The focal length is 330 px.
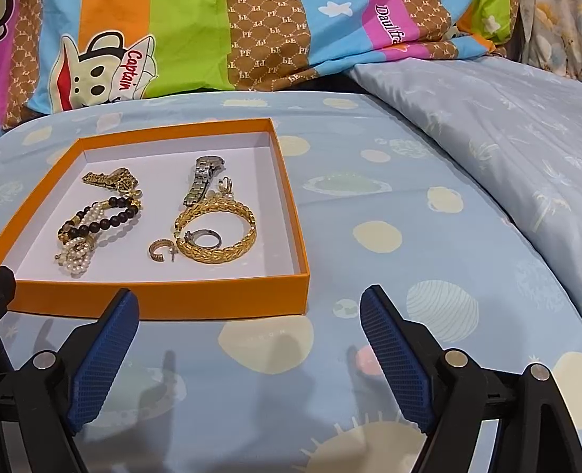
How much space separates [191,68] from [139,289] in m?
0.462

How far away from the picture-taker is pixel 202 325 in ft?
0.549

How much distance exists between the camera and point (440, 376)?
0.070 meters

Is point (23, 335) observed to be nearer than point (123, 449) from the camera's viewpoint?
No

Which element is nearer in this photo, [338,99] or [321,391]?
[321,391]

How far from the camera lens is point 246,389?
14.2 cm

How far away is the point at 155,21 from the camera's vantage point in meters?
0.455

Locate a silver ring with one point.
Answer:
[207,240]

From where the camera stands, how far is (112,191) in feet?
0.859

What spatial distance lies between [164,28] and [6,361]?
0.579 meters

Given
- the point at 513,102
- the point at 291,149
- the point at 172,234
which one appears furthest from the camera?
the point at 513,102

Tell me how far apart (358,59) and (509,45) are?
693 millimetres

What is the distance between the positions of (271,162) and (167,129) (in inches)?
4.45

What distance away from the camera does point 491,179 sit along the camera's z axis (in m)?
0.260

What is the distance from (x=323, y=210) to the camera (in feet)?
0.811

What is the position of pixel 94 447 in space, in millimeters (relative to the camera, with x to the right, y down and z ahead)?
(-85, 101, 107)

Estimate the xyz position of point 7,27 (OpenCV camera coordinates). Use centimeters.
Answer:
(-62.8, -46.5, 41.0)

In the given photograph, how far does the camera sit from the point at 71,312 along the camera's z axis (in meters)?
0.154
